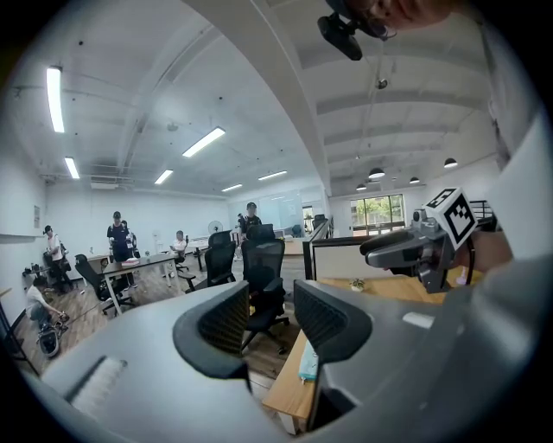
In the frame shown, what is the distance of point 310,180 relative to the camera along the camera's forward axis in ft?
18.566

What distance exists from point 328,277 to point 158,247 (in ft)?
19.028

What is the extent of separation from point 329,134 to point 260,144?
2.292 metres

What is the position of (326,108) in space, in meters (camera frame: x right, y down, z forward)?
(1.298, -2.790, 2.561)

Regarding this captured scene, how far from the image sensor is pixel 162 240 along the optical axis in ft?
13.601

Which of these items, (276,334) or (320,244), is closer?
(320,244)

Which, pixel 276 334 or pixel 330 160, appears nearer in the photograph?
pixel 276 334

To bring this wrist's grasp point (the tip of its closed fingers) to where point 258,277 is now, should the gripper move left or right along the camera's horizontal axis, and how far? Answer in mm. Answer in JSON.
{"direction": "left", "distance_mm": 174}

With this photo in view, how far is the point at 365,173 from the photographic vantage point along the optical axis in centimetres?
578.0

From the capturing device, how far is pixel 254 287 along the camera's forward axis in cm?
131.7

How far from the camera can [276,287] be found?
0.898 m

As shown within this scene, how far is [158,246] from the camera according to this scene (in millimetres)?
3997

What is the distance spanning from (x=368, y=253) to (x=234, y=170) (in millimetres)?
6176

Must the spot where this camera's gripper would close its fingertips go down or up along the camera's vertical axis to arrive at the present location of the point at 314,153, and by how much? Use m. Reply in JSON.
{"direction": "up", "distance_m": 1.120}

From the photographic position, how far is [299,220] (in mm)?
5820

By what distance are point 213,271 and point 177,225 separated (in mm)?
4953

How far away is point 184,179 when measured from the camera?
16.484ft

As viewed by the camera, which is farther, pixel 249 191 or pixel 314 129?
pixel 249 191

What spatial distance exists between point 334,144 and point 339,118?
1203 mm

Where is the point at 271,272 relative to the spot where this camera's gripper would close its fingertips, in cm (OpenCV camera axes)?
(-3.5, 48.0, 116.4)

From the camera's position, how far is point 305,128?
126.4 cm

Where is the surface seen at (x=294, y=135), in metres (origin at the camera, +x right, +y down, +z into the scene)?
(0.618, -2.631, 3.636)

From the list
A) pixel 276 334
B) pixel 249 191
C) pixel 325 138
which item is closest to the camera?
pixel 276 334

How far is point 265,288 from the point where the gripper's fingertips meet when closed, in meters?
0.891

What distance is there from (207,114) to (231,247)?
9.821ft

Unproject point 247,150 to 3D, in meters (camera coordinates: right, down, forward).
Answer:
(-0.927, -2.412, 4.160)

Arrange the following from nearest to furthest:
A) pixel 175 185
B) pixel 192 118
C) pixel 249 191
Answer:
1. pixel 192 118
2. pixel 175 185
3. pixel 249 191
